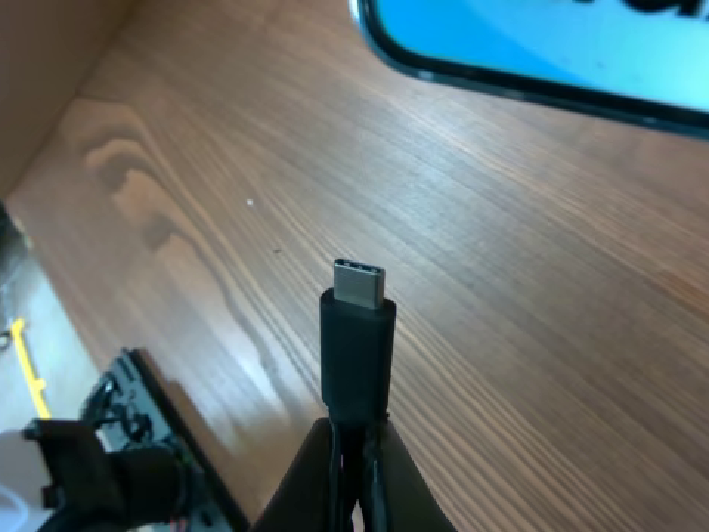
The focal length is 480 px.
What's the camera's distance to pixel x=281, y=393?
~16.7 inches.
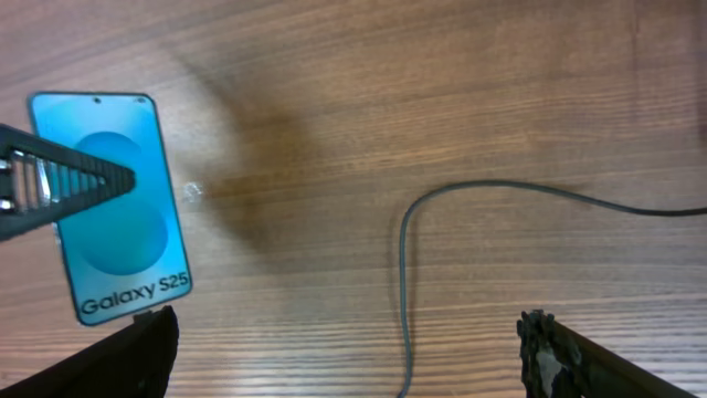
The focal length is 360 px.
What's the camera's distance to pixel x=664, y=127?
~10.0 inches.
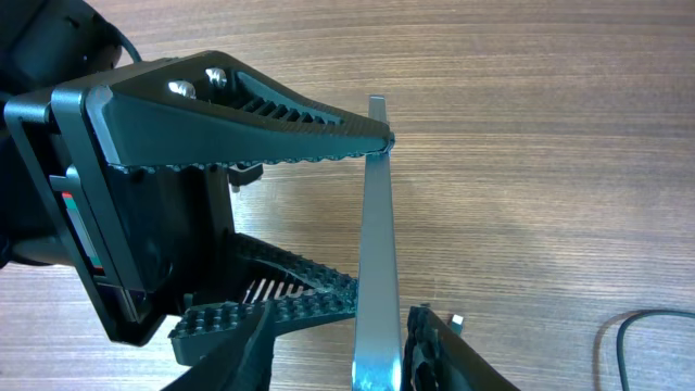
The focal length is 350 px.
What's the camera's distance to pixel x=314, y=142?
~4.2 inches.
